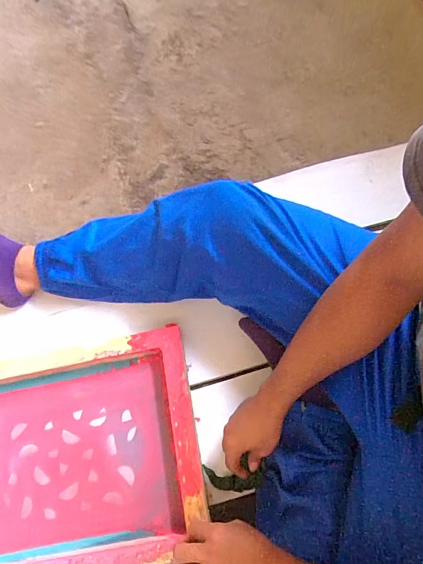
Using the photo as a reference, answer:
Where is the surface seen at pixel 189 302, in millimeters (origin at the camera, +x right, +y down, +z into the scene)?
(-44, 47, 685)

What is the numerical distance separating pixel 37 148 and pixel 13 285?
0.386 meters

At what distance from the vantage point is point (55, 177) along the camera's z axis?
0.855 meters

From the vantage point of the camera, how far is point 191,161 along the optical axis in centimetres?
85.4

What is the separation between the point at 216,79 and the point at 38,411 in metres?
0.865

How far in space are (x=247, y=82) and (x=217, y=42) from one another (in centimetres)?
15.1

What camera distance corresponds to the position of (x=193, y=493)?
52.2 cm

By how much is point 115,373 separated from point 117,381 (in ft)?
0.053

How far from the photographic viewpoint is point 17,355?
65.5 centimetres

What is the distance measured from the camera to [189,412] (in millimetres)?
580

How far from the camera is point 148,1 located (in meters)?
1.048

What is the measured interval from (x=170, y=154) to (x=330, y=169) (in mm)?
364

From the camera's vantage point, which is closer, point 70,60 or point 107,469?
point 107,469

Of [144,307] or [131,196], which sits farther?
[131,196]

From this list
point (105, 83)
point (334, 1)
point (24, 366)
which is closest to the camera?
point (24, 366)

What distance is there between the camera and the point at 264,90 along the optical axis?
2.946 feet

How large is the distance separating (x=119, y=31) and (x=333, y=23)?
1.800 ft

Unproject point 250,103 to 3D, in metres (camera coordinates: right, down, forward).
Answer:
(0.093, -0.417, 0.905)

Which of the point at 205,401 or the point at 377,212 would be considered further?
the point at 377,212

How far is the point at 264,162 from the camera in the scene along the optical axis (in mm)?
839

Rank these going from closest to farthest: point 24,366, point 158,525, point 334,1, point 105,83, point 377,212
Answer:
point 158,525
point 24,366
point 377,212
point 334,1
point 105,83

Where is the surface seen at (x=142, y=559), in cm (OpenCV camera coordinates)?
(-10.7, 42.9, 48.3)

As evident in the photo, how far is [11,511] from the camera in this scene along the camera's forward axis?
0.547m
